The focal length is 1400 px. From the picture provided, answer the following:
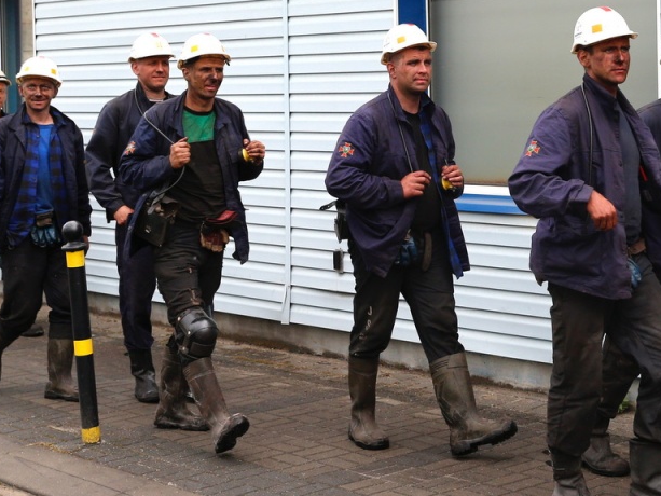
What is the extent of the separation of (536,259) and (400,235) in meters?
1.08

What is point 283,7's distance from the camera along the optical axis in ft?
34.6

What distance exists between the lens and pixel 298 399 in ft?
29.4

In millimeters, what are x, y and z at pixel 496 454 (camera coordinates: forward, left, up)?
(7426, -880, -1095)

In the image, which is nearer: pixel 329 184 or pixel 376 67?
pixel 329 184

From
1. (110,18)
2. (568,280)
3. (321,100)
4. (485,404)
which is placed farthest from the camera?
(110,18)

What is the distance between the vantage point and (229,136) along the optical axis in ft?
25.5

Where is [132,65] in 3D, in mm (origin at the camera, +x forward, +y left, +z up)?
(9053, 1268, 1170)

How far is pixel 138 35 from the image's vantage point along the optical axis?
1194 centimetres

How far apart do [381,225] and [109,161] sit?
2474 millimetres

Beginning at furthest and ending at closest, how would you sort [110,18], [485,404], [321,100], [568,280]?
1. [110,18]
2. [321,100]
3. [485,404]
4. [568,280]

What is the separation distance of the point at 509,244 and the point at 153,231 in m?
2.50

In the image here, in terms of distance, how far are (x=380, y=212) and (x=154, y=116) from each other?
1.44 metres

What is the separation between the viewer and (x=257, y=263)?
11.0 metres

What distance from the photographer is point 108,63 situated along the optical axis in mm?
12390

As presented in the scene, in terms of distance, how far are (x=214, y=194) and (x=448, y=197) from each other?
4.29ft

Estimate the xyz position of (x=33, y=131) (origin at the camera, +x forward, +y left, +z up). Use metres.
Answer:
(9.00, 1.88, 0.74)

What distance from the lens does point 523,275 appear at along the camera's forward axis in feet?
29.1

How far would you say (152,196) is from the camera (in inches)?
301

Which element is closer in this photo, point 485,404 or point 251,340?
point 485,404

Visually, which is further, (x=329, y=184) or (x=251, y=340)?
(x=251, y=340)

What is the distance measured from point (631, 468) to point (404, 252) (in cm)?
172

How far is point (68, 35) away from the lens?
1289cm
